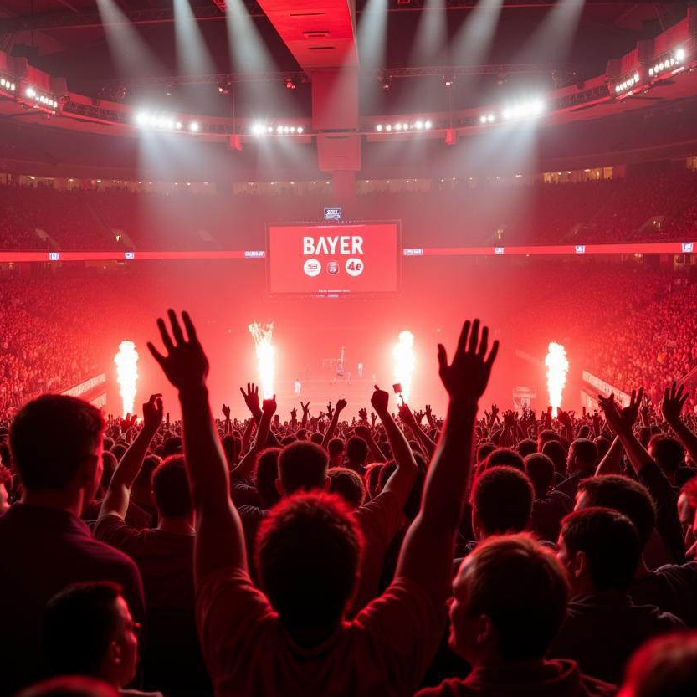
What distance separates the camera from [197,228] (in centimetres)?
4450

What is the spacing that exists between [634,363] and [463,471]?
2920cm

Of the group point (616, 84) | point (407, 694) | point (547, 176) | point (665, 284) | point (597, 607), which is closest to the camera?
point (407, 694)

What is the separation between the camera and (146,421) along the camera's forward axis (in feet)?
13.7

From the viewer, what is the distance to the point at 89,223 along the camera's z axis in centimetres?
4078

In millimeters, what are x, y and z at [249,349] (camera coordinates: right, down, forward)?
(-5593, 44, 42092)

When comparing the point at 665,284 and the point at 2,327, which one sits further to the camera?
the point at 665,284

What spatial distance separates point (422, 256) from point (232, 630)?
142 feet

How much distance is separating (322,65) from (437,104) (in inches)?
558

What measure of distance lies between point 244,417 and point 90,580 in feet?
108

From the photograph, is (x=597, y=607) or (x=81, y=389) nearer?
(x=597, y=607)

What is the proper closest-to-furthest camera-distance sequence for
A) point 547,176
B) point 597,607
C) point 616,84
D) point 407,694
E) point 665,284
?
1. point 407,694
2. point 597,607
3. point 616,84
4. point 665,284
5. point 547,176

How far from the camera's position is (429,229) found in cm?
4404

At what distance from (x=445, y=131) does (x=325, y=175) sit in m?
8.56

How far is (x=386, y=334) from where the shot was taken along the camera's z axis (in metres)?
42.7

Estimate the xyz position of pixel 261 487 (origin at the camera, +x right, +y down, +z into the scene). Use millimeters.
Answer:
(-642, 1022, 5498)

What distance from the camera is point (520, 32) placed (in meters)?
32.3

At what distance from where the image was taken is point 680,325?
29798 millimetres

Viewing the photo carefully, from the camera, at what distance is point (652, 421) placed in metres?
14.6

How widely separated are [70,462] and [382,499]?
5.62 feet

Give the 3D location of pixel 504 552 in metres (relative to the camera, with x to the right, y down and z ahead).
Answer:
(0.46, 0.61, 2.25)

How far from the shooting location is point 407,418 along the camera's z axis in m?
6.29

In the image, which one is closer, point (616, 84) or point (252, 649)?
point (252, 649)
